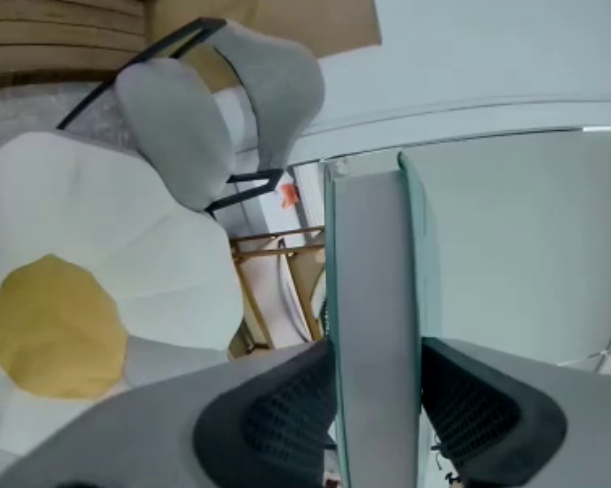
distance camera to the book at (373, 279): 0.10 meters.
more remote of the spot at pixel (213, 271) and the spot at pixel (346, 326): The spot at pixel (213, 271).
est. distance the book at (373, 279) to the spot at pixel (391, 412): 0.06 meters.
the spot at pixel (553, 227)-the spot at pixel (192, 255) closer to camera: The spot at pixel (192, 255).
